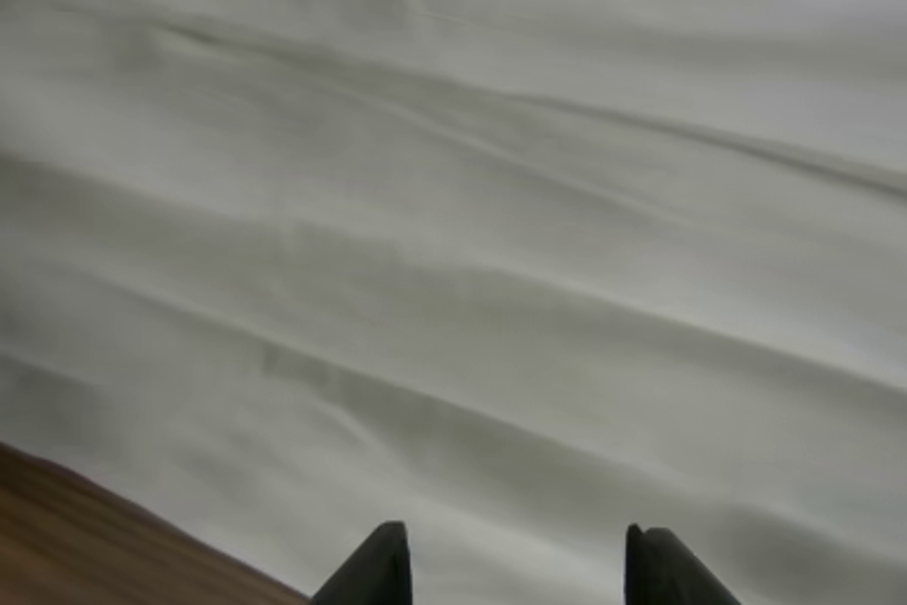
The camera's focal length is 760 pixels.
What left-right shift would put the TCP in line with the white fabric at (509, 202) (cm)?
Left by 0.5 centimeters
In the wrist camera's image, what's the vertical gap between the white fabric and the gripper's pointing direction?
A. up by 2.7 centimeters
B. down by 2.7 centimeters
A
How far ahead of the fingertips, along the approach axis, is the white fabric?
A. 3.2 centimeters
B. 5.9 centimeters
B
